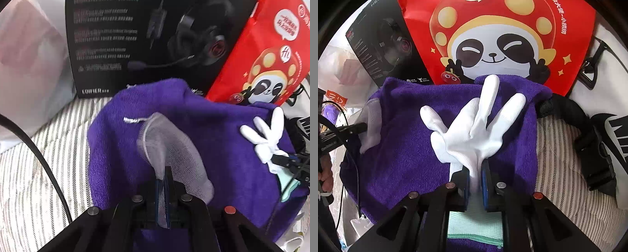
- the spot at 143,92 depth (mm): 159
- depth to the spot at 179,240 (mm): 103
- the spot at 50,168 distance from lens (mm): 125
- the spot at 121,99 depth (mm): 151
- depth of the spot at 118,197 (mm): 108
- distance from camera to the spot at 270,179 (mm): 159
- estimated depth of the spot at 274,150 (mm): 166
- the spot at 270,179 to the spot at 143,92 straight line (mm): 240
